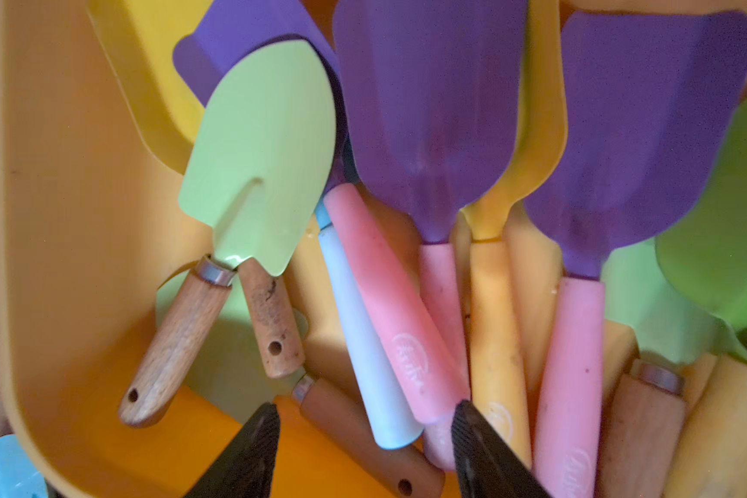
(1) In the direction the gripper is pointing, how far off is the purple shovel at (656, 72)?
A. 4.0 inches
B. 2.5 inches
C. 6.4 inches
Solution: B. 2.5 inches
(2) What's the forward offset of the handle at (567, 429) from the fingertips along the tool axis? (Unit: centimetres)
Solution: 2.0 centimetres
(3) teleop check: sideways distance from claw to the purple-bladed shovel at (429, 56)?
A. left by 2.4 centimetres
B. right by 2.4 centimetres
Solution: B. right by 2.4 centimetres
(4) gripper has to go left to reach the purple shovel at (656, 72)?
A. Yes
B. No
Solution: B. No
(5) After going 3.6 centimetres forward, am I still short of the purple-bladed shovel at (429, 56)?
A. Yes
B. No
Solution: A. Yes
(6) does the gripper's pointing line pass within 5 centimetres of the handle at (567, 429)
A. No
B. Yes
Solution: A. No
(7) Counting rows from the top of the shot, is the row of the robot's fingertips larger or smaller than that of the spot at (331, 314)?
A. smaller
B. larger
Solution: B. larger
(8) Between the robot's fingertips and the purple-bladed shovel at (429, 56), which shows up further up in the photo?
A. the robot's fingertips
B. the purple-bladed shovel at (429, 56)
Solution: B. the purple-bladed shovel at (429, 56)
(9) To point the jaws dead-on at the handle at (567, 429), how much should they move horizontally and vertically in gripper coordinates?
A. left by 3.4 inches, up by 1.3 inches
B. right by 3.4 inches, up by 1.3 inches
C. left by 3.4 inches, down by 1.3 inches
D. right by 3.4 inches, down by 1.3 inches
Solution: D. right by 3.4 inches, down by 1.3 inches
